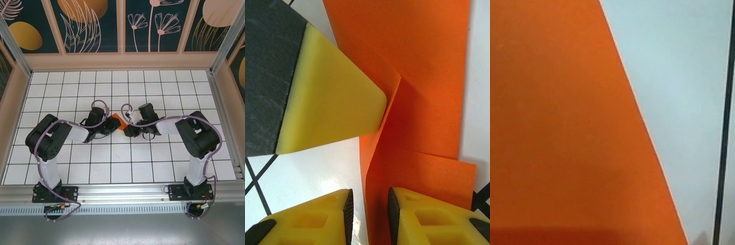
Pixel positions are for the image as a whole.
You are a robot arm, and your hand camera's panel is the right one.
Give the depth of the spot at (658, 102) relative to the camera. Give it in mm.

116

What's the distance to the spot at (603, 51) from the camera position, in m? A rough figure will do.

0.10

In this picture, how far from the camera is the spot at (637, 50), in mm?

110

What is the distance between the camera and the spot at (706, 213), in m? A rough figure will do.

0.13

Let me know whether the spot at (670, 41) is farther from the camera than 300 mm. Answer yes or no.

no

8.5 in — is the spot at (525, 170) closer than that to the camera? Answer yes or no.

yes

